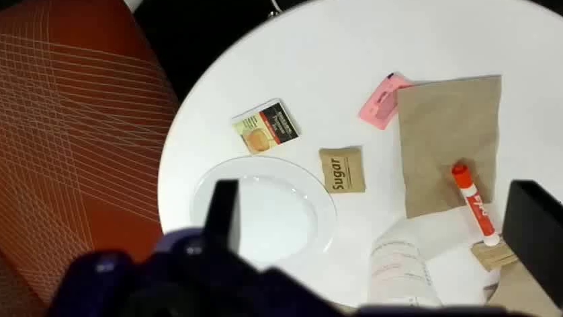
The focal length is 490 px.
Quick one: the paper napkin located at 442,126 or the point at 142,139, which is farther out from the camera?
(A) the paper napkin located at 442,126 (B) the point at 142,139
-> (B) the point at 142,139
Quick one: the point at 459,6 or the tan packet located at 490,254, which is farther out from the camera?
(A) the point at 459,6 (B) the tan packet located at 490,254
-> (B) the tan packet located at 490,254
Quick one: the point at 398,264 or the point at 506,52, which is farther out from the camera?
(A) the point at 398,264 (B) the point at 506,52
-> (A) the point at 398,264
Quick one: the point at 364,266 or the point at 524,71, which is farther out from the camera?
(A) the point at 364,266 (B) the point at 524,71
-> (A) the point at 364,266
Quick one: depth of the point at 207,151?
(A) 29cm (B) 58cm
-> (B) 58cm
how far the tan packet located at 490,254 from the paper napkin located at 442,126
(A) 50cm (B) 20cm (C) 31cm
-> (B) 20cm
